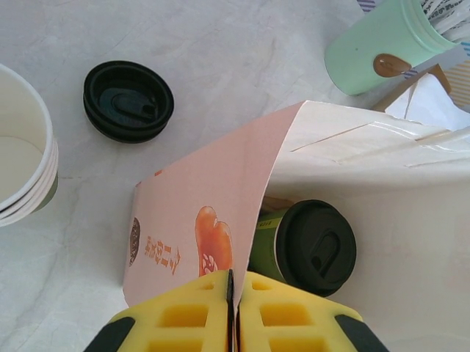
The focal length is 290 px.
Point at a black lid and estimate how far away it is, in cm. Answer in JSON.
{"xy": [128, 99], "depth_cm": 31.3}
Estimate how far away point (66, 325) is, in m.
0.270
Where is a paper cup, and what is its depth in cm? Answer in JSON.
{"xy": [26, 136], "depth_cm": 22.8}
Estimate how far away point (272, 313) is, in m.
0.071
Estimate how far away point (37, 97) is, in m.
0.155
